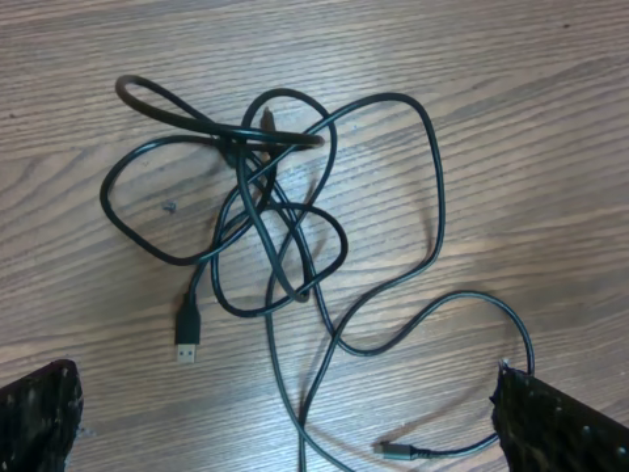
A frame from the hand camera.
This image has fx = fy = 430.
Operator: So how far away from us is the knot at <261, 197> in this picture?
Robot: 312mm
Operator: So how far away from us is the USB plug at <186, 346> in this picture?
Robot: 310mm
Operator: Do you need to move left to be aligned with the USB plug at <186, 346>?
Robot: yes
